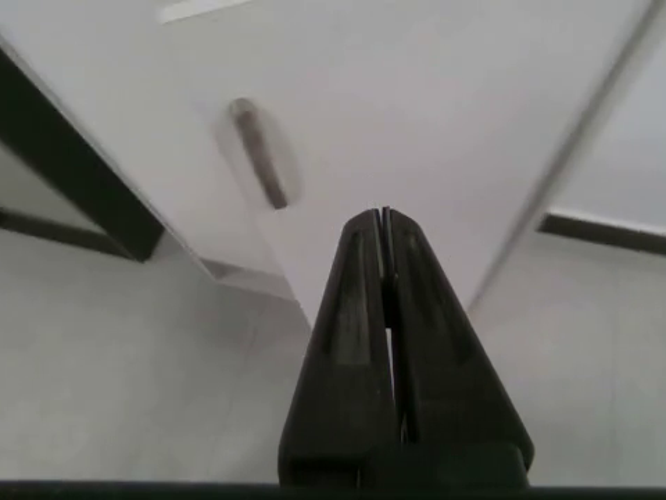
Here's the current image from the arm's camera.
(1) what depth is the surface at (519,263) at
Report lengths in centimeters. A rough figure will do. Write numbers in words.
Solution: eighty-nine centimetres
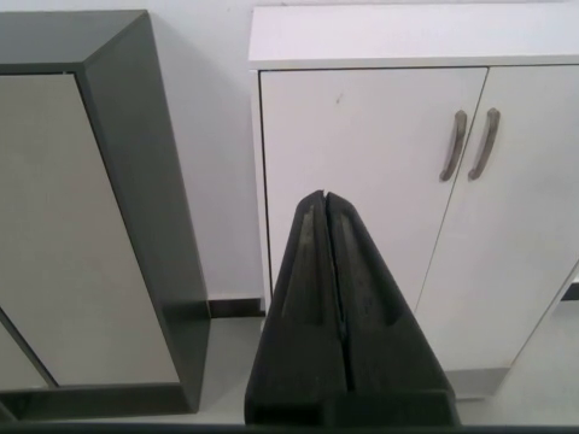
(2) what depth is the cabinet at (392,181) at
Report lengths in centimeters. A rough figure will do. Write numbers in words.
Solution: forty-seven centimetres
